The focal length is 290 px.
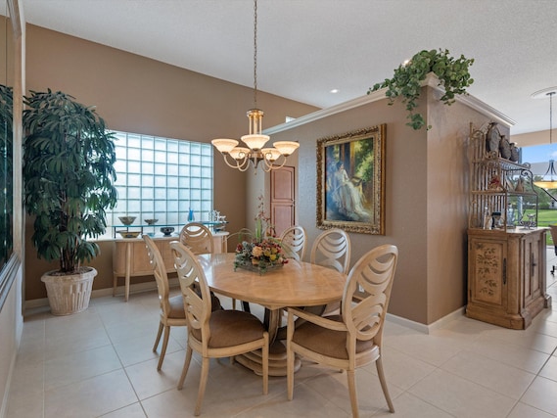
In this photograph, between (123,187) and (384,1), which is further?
(123,187)

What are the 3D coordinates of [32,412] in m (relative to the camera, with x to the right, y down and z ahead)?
(-1.50, 1.24, 1.73)

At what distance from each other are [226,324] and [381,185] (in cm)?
225

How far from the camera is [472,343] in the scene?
2762 mm

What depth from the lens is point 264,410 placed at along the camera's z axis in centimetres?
180

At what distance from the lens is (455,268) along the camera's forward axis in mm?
3358

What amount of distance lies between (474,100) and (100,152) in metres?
4.40

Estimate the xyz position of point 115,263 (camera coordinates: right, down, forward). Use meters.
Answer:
(-2.19, 0.73, 3.84)

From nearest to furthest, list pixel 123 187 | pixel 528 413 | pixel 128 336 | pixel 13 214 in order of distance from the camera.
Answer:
pixel 528 413, pixel 13 214, pixel 128 336, pixel 123 187

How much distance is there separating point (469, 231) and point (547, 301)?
1.48 meters

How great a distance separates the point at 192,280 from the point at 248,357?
2.86ft

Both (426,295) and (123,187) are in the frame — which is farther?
(123,187)

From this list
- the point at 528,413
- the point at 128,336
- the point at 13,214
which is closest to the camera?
the point at 528,413

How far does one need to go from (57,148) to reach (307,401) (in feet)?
11.1

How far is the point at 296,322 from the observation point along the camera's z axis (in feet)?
7.15

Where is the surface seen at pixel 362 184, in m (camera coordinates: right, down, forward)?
(0.99, -0.29, 3.51)

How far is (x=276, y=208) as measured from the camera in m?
5.21

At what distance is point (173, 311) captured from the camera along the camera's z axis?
87.7 inches

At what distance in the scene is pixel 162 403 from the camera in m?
1.84

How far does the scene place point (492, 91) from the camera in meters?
5.45

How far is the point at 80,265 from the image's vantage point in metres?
3.75

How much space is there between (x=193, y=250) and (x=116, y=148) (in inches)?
81.1

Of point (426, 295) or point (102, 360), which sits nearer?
point (102, 360)
